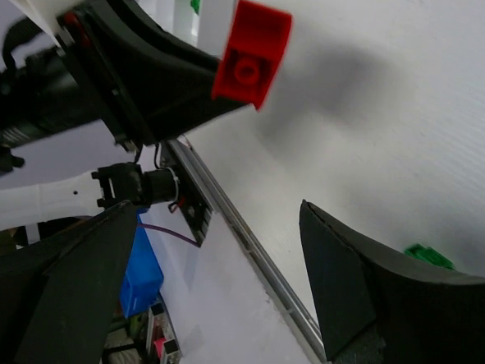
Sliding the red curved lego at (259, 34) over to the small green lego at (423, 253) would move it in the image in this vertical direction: down.
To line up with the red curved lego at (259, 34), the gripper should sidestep right.
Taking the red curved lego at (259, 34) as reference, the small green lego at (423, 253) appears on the right side in the photo.
